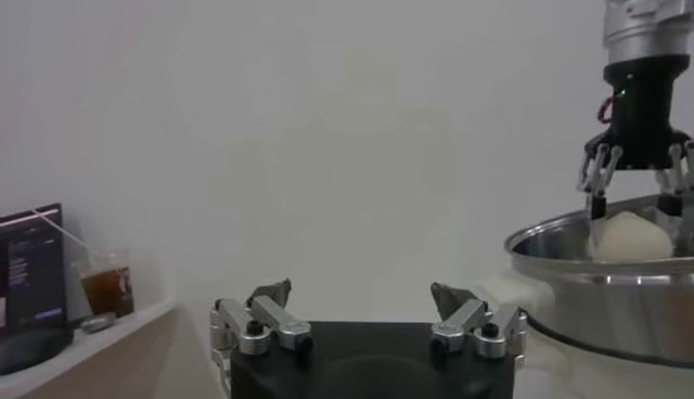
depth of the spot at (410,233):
707 millimeters
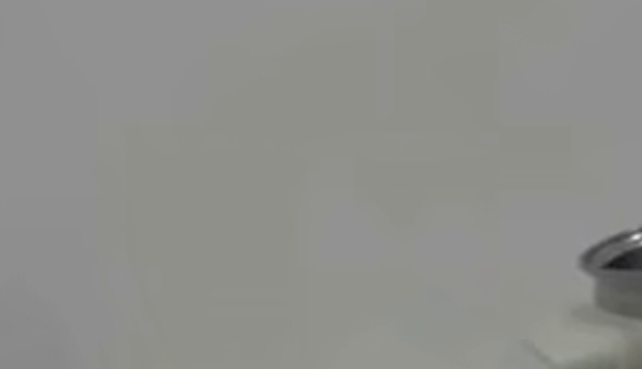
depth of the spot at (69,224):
725 millimeters
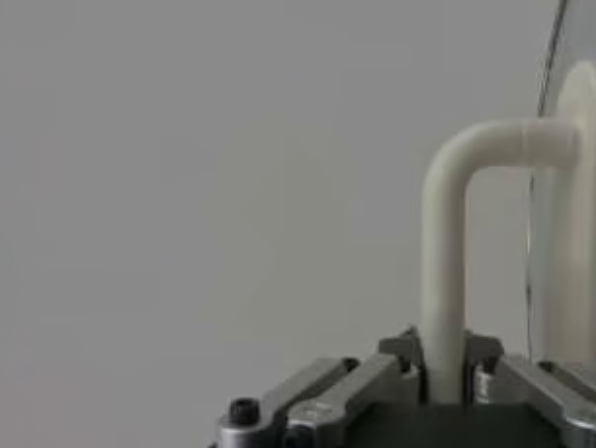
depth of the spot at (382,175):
546 millimeters
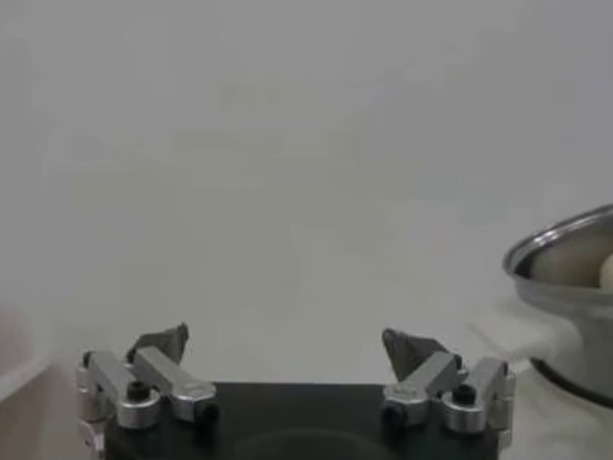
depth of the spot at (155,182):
695 millimeters
